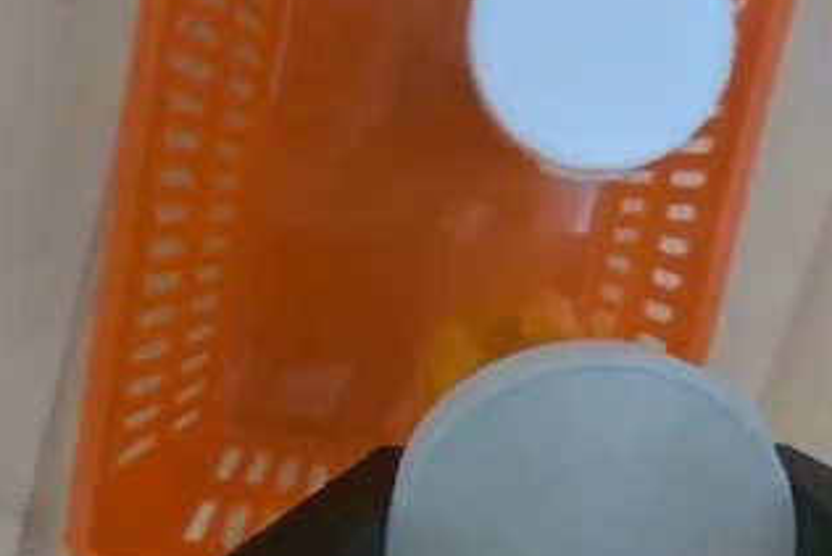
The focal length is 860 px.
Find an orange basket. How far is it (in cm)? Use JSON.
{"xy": [335, 217], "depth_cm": 20.9}
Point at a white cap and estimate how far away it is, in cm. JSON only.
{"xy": [606, 14], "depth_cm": 14.2}
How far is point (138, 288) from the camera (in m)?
0.16
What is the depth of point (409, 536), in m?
0.09
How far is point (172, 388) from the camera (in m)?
0.18
